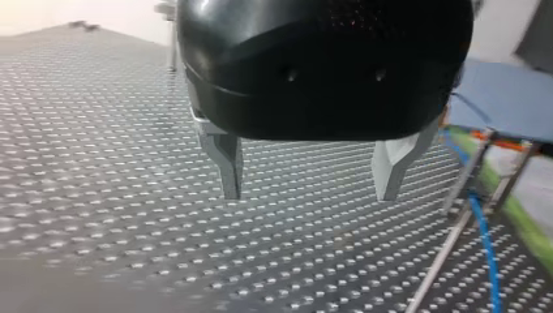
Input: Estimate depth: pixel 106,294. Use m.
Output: 0.265 meters
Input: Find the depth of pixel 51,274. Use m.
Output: 0.267 meters
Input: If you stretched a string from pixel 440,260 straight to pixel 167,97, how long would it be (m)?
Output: 0.462 meters
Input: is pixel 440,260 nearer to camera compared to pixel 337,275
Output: Yes
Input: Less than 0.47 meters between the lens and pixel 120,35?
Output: No
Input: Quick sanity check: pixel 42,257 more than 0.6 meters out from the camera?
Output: No
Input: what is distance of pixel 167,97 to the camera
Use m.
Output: 0.599 meters
